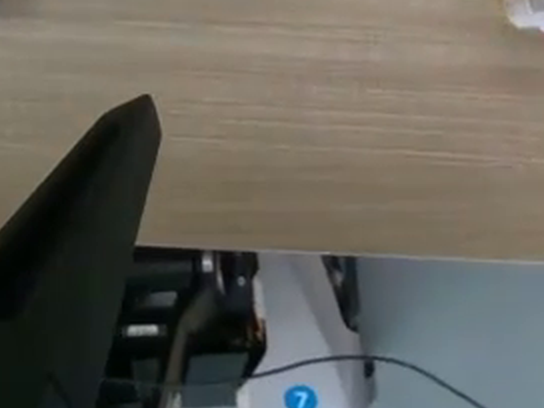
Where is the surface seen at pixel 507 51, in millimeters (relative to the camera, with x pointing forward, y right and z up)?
(327, 124, 80)

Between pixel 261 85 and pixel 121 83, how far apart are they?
75mm

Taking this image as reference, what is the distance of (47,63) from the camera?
365 mm

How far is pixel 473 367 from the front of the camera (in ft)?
4.083

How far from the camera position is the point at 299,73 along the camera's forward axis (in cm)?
34.5

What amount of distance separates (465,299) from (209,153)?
96.2 centimetres

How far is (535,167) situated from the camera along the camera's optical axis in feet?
1.110

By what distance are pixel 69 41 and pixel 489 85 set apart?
225 millimetres

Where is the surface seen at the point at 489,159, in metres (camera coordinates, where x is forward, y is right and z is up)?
(0.341, 0.117, 0.024)

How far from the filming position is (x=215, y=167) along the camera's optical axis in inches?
14.25

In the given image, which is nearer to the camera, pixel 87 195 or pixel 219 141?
pixel 87 195

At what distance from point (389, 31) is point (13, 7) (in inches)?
7.91

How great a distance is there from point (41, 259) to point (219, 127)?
0.871 feet

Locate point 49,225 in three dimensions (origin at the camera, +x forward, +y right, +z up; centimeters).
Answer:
(10.2, -3.2, -0.3)

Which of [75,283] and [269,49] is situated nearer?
[75,283]

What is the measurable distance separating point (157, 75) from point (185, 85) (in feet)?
0.052

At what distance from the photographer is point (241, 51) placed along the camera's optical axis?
13.68 inches

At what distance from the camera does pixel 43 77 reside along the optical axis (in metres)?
0.367

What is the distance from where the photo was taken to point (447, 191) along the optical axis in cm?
34.7

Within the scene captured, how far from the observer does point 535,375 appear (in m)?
1.233
